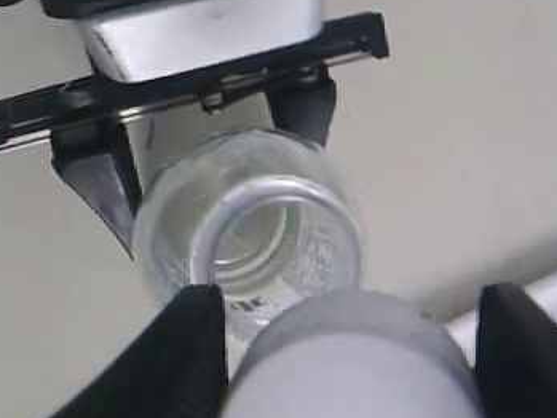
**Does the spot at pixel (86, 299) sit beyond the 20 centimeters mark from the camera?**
yes

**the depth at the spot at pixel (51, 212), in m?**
I'd say 0.382 meters.

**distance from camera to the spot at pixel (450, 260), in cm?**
Close to 41.7 centimeters.

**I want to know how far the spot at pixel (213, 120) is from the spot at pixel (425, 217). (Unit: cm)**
roughly 12.2 centimeters

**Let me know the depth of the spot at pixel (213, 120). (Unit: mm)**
Looks like 391 millimeters.

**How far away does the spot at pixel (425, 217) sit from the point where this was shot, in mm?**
That's 413 millimeters.

